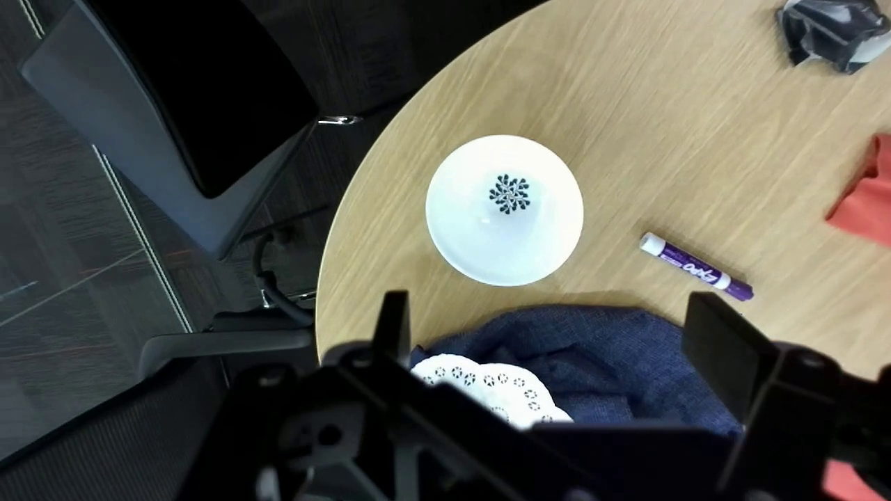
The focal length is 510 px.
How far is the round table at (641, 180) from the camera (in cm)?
48.7
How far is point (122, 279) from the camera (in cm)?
170.3
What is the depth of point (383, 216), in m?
0.567
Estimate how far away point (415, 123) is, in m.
0.517
